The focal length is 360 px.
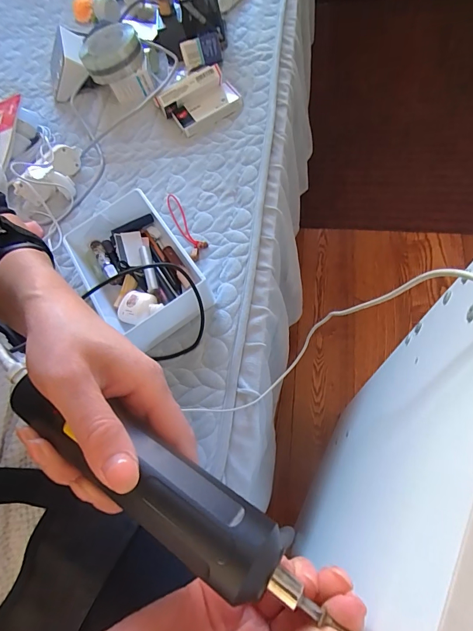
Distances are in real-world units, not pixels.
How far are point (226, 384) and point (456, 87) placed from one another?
4.770 feet

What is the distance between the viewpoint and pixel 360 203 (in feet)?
3.64

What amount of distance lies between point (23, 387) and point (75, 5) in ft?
3.85

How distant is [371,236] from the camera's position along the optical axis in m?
1.06

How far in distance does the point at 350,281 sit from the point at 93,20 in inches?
36.76

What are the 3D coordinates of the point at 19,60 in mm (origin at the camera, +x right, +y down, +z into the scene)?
(-546, -641, 914)

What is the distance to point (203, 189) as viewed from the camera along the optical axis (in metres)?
0.63

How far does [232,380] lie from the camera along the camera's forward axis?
0.48 m

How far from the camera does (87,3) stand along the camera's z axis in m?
0.93

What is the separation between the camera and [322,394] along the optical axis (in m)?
0.90

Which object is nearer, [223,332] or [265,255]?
[223,332]

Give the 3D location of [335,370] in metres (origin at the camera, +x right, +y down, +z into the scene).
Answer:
(0.251, 0.140, 0.921)

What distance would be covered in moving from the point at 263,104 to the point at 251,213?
0.806 ft

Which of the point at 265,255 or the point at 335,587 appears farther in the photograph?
the point at 265,255

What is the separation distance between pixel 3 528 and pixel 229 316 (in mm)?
337

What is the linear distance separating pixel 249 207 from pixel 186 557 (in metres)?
0.51

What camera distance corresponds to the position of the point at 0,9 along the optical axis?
101.0cm

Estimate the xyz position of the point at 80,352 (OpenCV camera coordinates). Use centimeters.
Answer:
(-8.0, 1.9, 18.7)

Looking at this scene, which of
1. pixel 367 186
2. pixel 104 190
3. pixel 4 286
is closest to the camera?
pixel 4 286

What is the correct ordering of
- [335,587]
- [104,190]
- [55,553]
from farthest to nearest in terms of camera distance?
[104,190] → [55,553] → [335,587]

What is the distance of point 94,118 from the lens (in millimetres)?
766

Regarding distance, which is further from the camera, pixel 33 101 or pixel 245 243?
pixel 33 101

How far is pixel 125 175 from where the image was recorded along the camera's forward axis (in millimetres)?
690
